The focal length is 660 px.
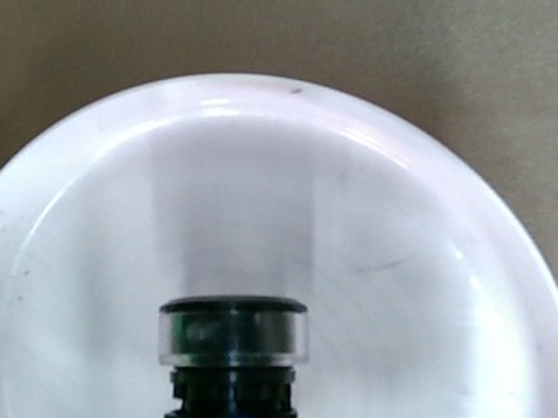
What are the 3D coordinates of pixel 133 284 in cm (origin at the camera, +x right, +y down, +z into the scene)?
(-4.3, 2.2, 19.6)

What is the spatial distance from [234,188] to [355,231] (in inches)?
1.42

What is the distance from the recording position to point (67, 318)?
0.662 ft

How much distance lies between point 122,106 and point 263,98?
38mm

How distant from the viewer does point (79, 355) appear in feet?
0.67

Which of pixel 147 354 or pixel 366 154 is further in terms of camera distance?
pixel 147 354

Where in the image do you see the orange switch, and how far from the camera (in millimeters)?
(227, 384), 139 millimeters

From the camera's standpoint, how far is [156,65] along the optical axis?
0.19 meters

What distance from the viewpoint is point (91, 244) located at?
0.20 m

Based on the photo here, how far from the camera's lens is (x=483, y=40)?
6.91 inches

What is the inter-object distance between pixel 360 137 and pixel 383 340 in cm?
6.0

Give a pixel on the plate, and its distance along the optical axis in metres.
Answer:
(417, 256), 0.183 metres

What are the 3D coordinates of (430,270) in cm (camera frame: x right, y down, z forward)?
(4.2, 1.7, 18.3)

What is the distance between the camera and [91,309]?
7.86 inches

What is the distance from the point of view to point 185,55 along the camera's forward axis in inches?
7.40

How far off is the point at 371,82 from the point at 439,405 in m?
0.09

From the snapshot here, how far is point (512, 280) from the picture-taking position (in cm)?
17.3

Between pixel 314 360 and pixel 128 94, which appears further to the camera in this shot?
pixel 314 360
